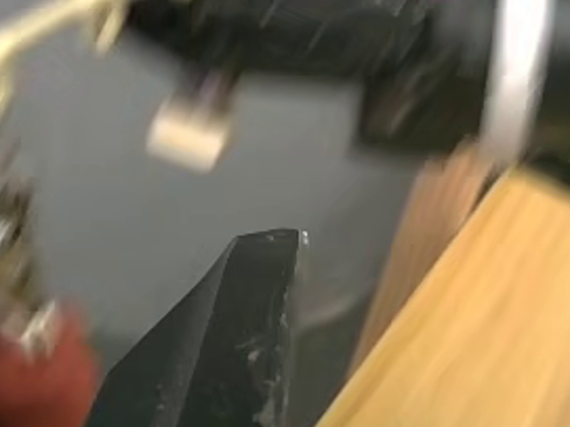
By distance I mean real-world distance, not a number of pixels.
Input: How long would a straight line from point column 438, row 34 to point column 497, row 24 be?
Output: 1.7 cm
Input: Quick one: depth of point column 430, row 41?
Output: 22.0 cm
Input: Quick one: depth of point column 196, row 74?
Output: 22.7 cm
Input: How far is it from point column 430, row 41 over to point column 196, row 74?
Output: 6.3 cm
